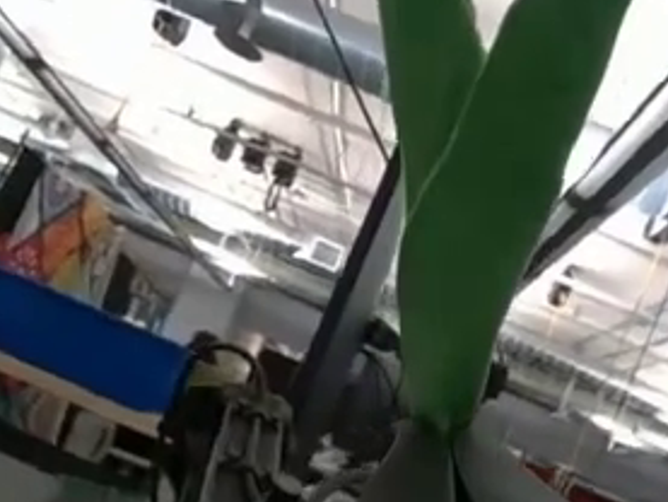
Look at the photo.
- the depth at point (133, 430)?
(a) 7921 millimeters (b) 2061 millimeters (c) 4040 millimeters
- b
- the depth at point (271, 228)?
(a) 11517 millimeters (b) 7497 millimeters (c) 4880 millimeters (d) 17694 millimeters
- c
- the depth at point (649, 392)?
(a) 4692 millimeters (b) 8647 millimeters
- a
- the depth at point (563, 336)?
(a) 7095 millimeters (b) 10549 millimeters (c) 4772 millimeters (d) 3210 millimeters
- c
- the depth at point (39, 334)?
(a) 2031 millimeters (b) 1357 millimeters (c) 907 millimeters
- a
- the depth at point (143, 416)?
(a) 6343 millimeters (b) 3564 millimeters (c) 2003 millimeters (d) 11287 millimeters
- c
